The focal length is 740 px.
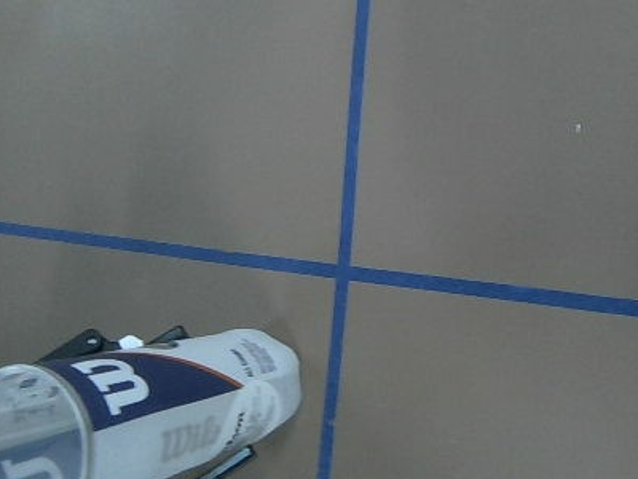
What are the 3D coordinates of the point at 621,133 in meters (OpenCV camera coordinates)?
(0.183, -0.064, 0.430)

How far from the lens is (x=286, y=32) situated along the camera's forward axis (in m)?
0.541

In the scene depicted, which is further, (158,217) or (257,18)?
(158,217)

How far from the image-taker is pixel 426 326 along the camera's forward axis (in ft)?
1.586

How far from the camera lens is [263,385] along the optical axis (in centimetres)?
45.4

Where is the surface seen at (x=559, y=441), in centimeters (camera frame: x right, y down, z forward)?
(14.6, 12.3, 44.2)

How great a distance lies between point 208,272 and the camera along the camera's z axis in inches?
22.26

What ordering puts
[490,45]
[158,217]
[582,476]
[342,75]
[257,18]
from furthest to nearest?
[158,217] > [257,18] > [342,75] > [490,45] > [582,476]

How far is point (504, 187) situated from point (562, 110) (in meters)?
0.060

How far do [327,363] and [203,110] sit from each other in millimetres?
215

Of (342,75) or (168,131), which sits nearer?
(342,75)

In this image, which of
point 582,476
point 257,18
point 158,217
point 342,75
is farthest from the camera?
point 158,217

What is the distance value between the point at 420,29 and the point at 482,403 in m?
0.251

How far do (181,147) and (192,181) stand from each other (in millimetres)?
29

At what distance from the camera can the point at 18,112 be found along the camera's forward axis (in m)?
0.663

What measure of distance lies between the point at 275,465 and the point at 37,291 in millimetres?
260

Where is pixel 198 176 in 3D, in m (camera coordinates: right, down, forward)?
(-0.091, -0.048, 0.573)

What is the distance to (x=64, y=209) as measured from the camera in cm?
63.4

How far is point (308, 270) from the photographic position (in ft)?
1.726

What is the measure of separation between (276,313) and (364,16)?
22.0 cm

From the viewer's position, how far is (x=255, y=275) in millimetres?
546

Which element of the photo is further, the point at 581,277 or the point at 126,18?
the point at 126,18

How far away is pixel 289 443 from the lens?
0.528 m
